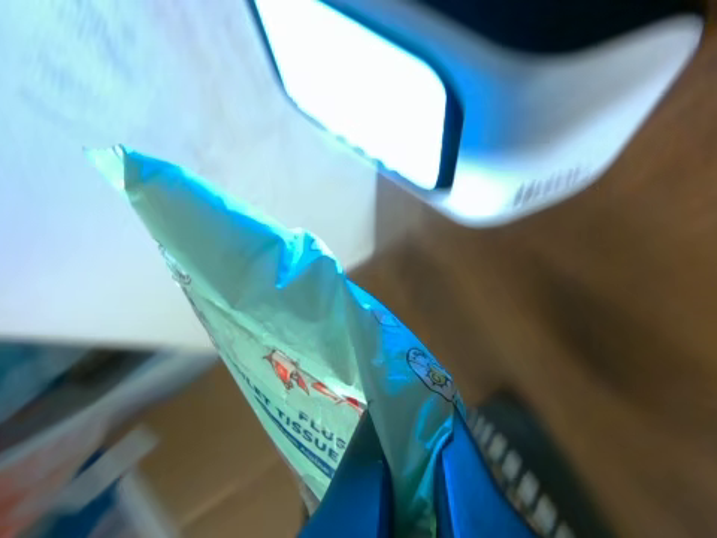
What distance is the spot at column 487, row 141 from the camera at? 13.3 centimetres
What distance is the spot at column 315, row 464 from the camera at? 10.8 centimetres
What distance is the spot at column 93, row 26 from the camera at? 20.3 centimetres
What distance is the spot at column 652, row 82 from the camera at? 12.9 centimetres
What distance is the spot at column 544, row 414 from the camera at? 48.0 centimetres
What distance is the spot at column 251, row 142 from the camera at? 34.3 centimetres
